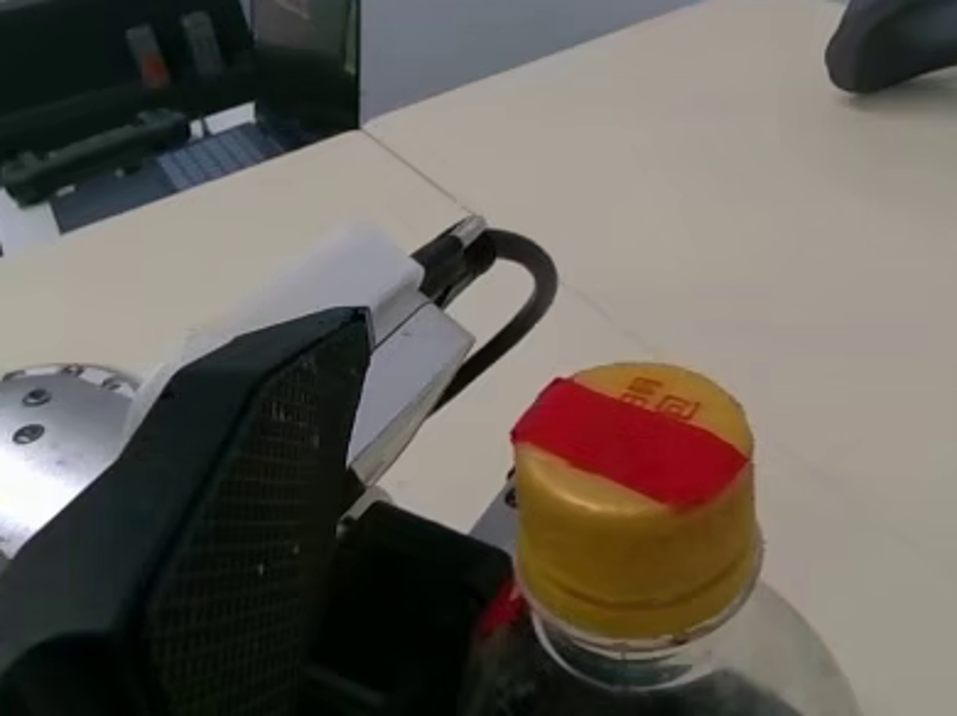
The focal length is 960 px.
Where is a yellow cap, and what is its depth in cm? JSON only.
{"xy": [639, 545], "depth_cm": 9.1}
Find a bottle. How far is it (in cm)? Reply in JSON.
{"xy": [649, 692], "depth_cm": 10.5}
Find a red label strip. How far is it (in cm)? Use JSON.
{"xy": [676, 464], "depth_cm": 9.4}
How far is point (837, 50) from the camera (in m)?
0.584
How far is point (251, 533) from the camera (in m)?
0.070
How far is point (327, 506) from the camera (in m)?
0.087
